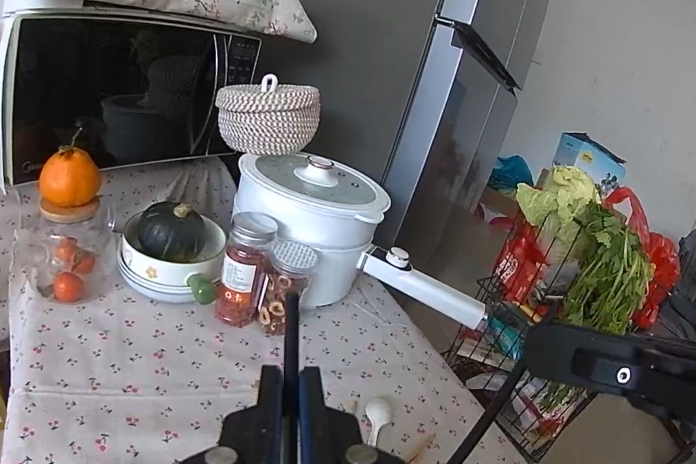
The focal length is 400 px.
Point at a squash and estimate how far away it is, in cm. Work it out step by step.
Pixel: (171, 231)
Endpoints: (137, 225), (206, 238)
Size in pixels = sqrt((206 - 137)**2 + (238 - 225)**2) = 70 px
True size ~ 9.8 cm
Depth = focal length * true size / size in pixels = 400 * 9.8 / 70 = 56.0 cm
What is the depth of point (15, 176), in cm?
44.8
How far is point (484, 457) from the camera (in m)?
0.426
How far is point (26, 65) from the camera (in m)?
0.376
